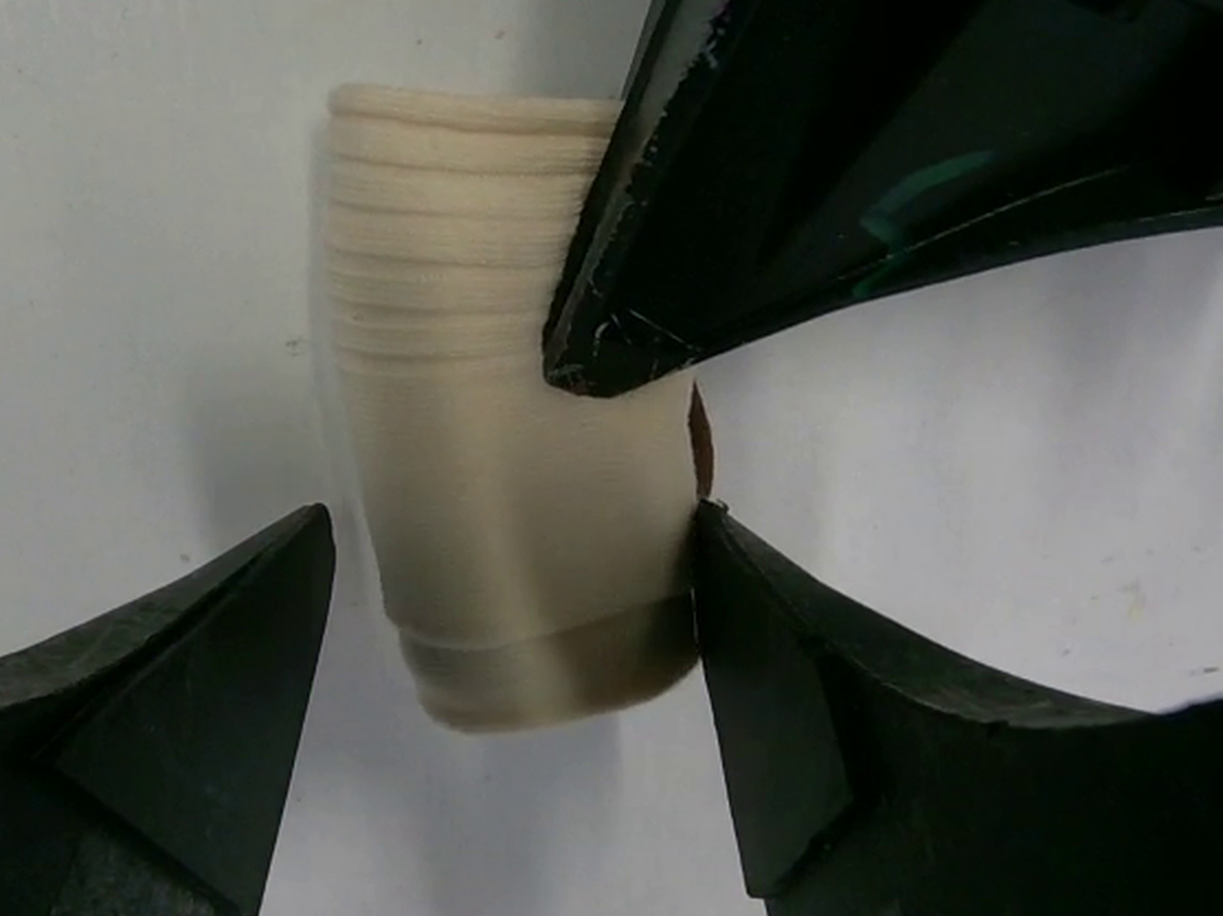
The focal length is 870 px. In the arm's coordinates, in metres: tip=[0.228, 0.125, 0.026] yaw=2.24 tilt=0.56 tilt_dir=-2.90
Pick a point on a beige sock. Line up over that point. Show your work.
Beige sock: pixel (477, 447)
Where the gripper would land: (507, 526)
Error right in the picture: about -0.006 m
Error up in the picture: about 0.021 m
Picture right, in the arm's axes = (cos(yaw), sin(yaw)) = (cos(2.24), sin(2.24)) = (-0.620, 0.784)
Picture up, in the arm's axes = (-sin(yaw), cos(yaw)) = (-0.784, -0.620)
Move = error right * picture right + error up * picture up = -0.006 * (-0.620, 0.784) + 0.021 * (-0.784, -0.620) = (-0.013, -0.018) m
New position = tip + move = (0.228, 0.125) + (-0.013, -0.018) = (0.215, 0.107) m
Distance to move = sqrt((-0.013)^2 + (-0.018)^2) = 0.022 m
Lined up already (within 0.02 m)? 0.022 >= 0.02, so no
